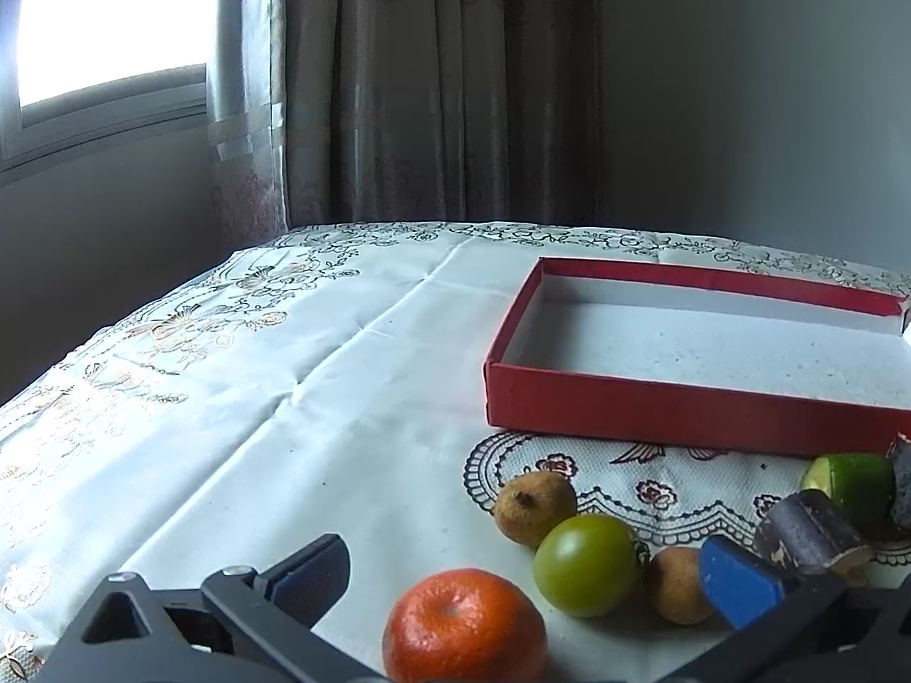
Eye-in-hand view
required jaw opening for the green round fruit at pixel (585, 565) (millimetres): 33
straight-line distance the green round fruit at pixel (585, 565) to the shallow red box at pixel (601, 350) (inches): 7.7
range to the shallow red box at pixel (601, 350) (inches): 12.8
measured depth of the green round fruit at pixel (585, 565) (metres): 0.151
